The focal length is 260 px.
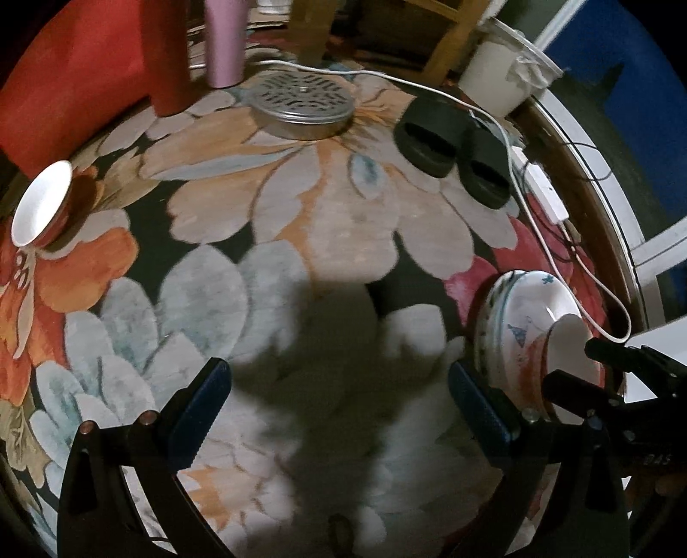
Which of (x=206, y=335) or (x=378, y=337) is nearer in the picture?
(x=206, y=335)

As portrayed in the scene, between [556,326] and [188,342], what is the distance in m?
0.318

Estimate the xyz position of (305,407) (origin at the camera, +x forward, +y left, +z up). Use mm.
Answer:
(193, 29, -96)

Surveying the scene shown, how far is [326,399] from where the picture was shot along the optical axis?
0.655ft

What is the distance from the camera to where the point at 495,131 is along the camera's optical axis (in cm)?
45.4

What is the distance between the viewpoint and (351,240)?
25.2 cm

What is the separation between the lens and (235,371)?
18.9 centimetres

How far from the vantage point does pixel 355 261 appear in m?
0.246

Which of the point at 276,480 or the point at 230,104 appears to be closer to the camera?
the point at 276,480

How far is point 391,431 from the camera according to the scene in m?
0.203

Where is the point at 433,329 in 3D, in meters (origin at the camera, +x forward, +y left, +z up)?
(0.245, -0.089, -0.042)

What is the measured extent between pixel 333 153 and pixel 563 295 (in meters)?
0.339

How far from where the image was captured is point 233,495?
151 mm

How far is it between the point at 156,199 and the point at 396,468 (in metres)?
0.348

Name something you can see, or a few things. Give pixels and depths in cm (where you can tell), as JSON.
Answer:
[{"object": "perforated metal tin", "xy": [302, 102], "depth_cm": 25.8}, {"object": "small white bowl", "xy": [41, 201]}, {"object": "pink tumbler", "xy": [226, 41]}]

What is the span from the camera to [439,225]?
0.292 meters

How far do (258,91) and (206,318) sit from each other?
0.890ft

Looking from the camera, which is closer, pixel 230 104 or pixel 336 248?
pixel 336 248
